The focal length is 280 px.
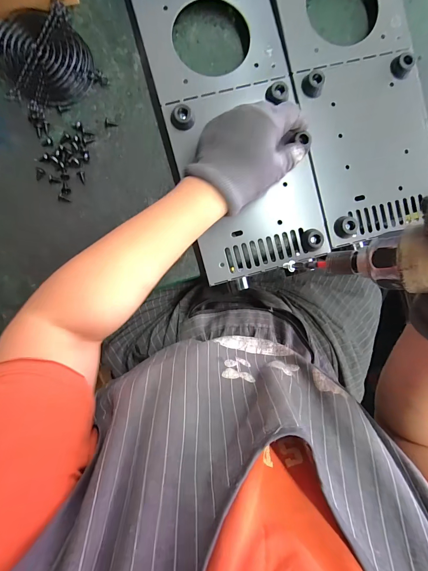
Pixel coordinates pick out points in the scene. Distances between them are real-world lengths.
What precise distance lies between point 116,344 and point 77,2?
420 millimetres

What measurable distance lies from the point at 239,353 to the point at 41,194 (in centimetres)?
28.6

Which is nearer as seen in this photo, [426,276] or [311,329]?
[426,276]

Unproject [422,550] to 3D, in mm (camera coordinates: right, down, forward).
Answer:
(123, 157, 166)

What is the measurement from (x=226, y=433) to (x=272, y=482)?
0.043 metres

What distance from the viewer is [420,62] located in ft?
1.145

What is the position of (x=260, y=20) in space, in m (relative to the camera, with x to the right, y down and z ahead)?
(0.052, -0.295, 0.313)

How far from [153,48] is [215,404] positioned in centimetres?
37.3

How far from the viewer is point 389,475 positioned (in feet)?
0.655

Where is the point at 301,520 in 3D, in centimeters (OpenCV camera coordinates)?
(5.5, 14.8, 17.7)

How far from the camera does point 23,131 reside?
0.317 metres

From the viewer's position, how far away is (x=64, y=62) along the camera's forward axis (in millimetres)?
313

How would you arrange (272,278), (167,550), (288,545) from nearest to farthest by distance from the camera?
1. (167,550)
2. (288,545)
3. (272,278)

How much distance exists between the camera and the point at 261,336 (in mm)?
396

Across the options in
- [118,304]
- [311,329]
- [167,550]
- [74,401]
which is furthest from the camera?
[311,329]

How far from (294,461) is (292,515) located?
0.033 metres

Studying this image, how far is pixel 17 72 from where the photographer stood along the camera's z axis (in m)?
0.303

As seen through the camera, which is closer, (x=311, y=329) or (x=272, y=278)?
(x=311, y=329)

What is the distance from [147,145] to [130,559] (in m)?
0.354

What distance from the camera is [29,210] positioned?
32.1 centimetres

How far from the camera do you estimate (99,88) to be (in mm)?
323

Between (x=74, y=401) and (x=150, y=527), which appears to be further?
(x=74, y=401)

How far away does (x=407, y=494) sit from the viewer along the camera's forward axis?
0.623 feet
